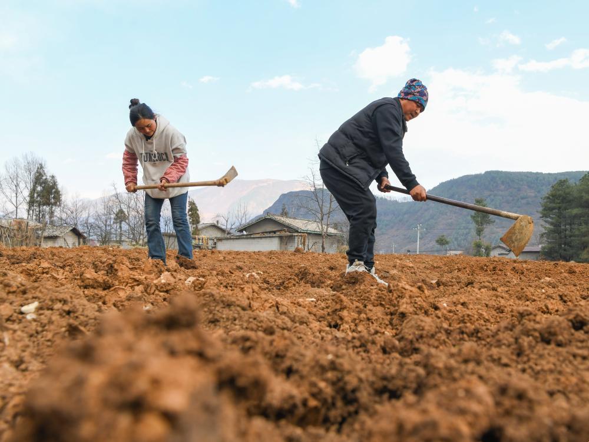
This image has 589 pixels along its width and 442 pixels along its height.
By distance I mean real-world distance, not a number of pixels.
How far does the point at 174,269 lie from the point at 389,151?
87.6 inches

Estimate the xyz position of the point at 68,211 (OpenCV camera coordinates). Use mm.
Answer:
(-30282, -1221, 53625)

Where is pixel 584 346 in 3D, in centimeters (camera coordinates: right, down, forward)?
(106, 46, 147)

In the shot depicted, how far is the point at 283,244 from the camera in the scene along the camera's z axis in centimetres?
3191

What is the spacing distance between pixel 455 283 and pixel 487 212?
104 cm

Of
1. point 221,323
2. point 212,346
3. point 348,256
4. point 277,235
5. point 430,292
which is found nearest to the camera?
point 212,346

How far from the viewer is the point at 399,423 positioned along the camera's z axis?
0.86 m

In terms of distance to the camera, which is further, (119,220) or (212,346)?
(119,220)

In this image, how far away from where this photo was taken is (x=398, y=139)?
3709mm

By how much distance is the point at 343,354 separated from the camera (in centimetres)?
138

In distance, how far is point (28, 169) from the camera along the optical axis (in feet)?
152

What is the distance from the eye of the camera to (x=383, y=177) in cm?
438

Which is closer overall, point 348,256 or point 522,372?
point 522,372

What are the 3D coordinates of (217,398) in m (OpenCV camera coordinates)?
(-0.13, 0.30, 0.69)

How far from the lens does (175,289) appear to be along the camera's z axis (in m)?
2.56

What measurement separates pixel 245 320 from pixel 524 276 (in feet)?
12.4

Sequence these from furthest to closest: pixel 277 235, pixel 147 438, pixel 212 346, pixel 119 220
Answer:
pixel 119 220 > pixel 277 235 > pixel 212 346 > pixel 147 438

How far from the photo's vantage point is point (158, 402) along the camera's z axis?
614 mm

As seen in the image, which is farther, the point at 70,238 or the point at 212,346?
the point at 70,238

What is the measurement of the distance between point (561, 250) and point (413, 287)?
3901 centimetres

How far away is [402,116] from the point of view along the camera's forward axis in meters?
3.84

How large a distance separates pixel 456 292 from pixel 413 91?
6.45ft

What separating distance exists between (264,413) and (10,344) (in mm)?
1034
